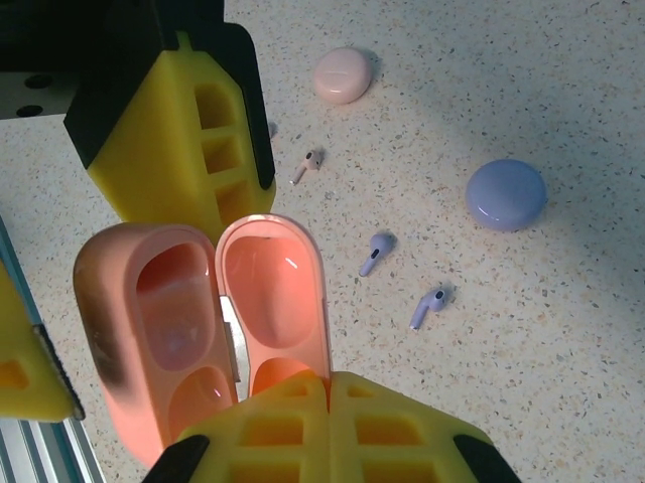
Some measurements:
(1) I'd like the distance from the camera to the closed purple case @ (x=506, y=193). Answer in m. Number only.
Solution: 0.254
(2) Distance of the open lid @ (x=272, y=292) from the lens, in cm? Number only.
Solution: 8.5
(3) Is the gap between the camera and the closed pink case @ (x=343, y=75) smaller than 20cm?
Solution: no
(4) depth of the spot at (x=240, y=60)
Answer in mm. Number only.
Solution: 99
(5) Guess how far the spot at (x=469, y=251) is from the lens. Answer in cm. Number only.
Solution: 27.1
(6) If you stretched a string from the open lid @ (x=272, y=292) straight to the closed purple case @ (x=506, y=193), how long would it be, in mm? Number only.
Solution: 218
